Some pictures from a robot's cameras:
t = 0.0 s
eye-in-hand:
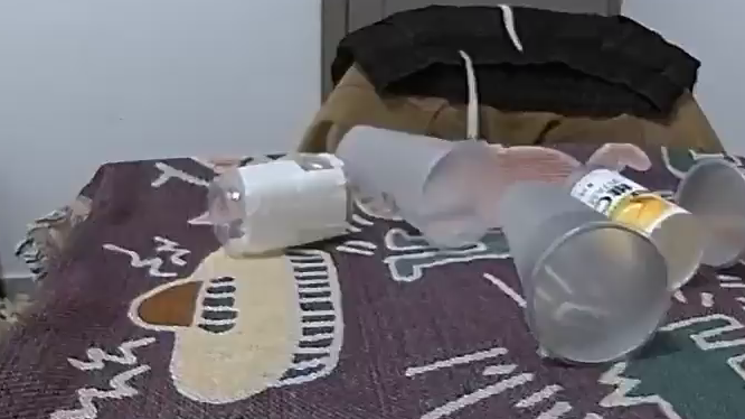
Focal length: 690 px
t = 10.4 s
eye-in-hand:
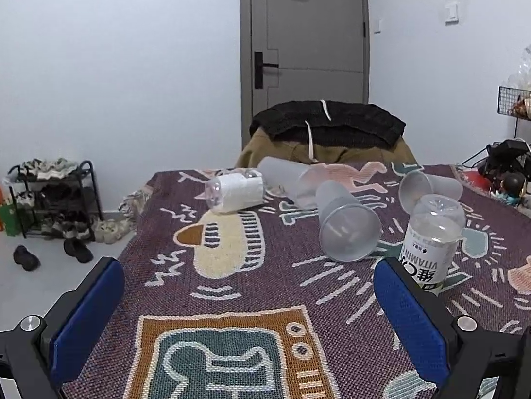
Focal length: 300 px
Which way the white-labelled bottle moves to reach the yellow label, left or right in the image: right.
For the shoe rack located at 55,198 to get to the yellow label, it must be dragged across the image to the right.
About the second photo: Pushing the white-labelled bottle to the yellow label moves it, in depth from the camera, closer
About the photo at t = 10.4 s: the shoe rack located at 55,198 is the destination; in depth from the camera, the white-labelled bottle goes farther
